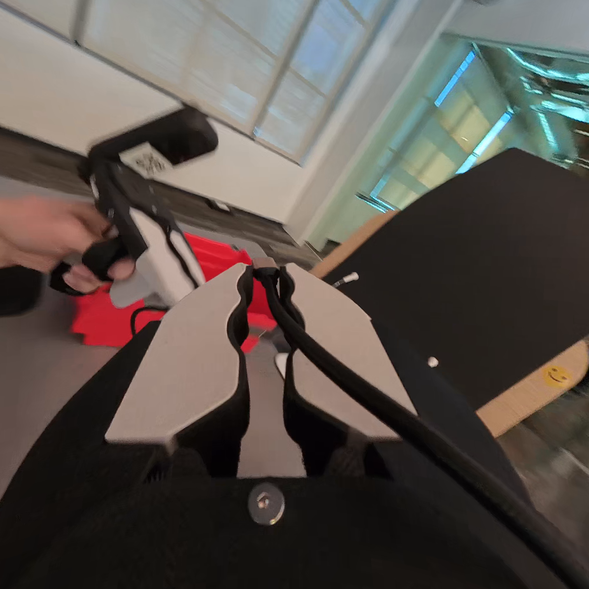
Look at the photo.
Which is farther away in this picture, the point at 427,500 or the point at 360,164?
The point at 360,164.
How far is the point at 132,24 located from the point at 477,173, in meters?
roughly 2.75 m
What's the range from the camera to the point at 477,173, in meters?
It's about 0.54 m away.
Looking at this photo, is the point at 132,24 or the point at 185,262 farther from where the picture was taken?
It's the point at 132,24.
Give me the range from the camera to the point at 556,39. Report lengths in meters.
2.35 m, roughly.
What's the distance from my viewpoint to the point at 306,70, in meters?
The point at 306,70 sits about 2.94 m away.
